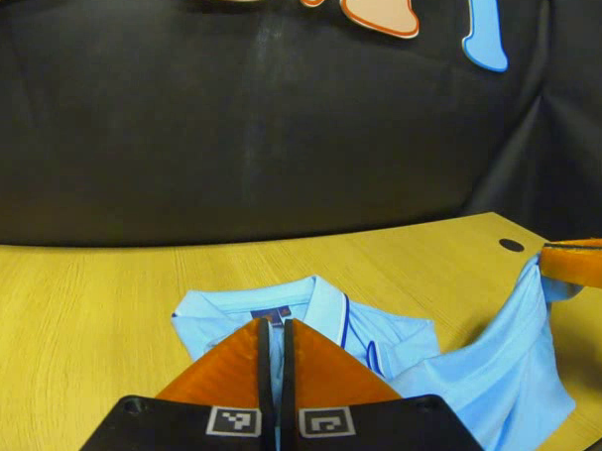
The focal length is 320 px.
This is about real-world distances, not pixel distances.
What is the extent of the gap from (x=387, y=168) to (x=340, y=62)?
0.614ft

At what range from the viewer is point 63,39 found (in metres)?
0.195

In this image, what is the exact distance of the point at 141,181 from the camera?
32.2 centimetres

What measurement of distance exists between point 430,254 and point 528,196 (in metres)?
0.443

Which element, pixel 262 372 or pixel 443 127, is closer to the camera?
pixel 262 372

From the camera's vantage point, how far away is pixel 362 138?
404 millimetres

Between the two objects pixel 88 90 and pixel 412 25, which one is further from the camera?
pixel 412 25

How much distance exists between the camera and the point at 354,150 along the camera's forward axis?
0.408 m

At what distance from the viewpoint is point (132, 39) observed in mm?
230

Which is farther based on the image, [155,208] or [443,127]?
[443,127]

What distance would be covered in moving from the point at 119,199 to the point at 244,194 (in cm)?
15.2

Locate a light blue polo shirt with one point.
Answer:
[490,383]

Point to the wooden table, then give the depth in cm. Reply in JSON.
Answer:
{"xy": [63, 322], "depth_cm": 21.7}

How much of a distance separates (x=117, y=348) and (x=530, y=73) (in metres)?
0.854

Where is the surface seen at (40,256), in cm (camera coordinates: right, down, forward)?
(-30.9, 5.3, 28.5)

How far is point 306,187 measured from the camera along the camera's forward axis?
412mm

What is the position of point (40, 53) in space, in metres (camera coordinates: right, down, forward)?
(-0.263, -0.189, 0.191)

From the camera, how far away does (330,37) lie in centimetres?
30.9

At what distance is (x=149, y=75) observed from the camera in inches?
10.26
